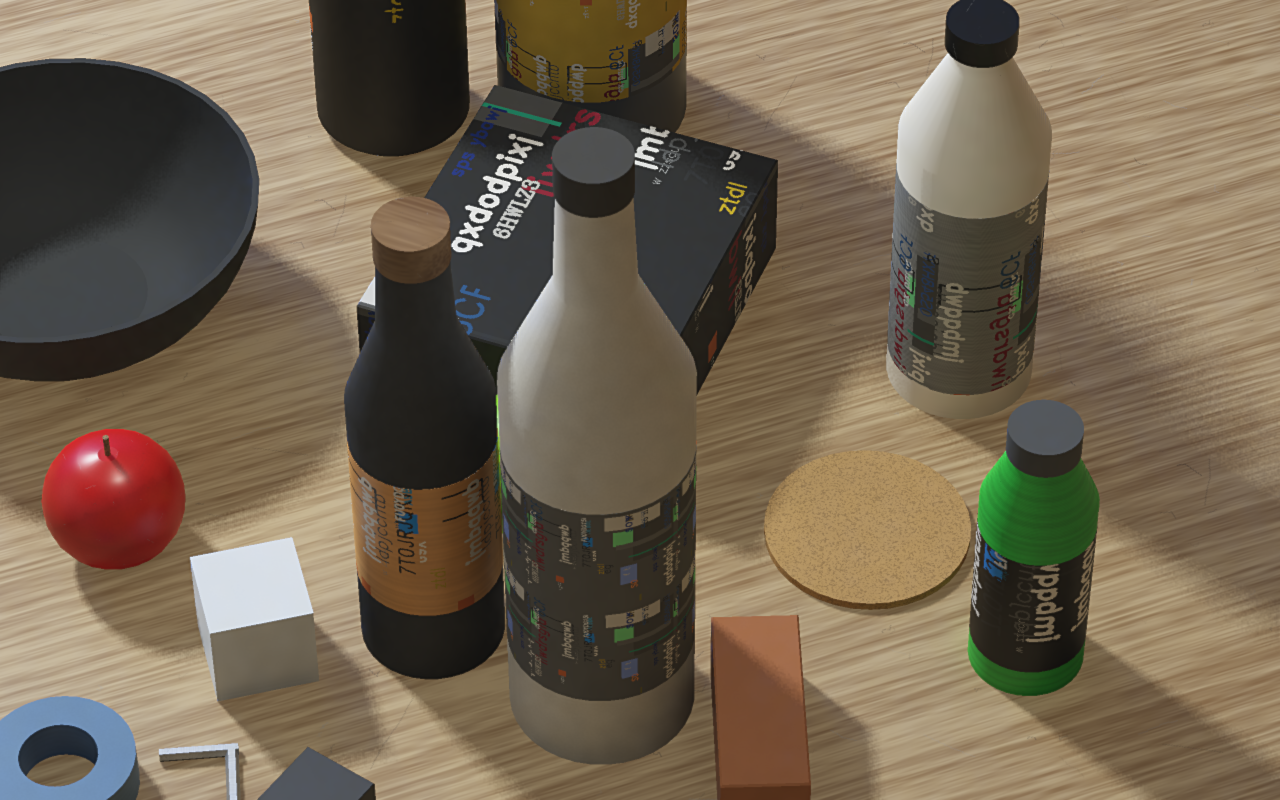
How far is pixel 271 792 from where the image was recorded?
68.38 inches

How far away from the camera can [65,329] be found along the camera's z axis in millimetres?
1956

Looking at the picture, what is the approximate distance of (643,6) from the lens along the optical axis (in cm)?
197.3

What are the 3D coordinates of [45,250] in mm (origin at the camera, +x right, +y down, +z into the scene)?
(-268, -67, 1991)

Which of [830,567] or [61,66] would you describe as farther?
[61,66]

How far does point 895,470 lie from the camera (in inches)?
74.62

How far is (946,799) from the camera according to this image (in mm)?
1776

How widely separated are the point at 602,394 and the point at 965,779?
25.3 cm

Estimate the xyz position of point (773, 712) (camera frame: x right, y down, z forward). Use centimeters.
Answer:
(5.3, 12.4, 176.0)

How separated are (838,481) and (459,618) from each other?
0.629ft

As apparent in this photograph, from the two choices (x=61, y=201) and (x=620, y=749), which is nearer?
(x=620, y=749)

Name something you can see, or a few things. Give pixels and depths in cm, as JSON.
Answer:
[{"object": "coaster", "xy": [867, 530], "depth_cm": 187.1}, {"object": "box", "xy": [759, 709], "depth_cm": 176.1}]

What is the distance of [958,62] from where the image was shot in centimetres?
180.3

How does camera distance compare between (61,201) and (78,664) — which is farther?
(61,201)

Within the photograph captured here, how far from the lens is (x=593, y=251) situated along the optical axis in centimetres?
161.2

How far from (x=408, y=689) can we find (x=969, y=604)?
23.7 centimetres

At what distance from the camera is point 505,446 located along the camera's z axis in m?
1.688

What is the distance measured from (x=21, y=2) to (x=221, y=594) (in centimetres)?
43.5
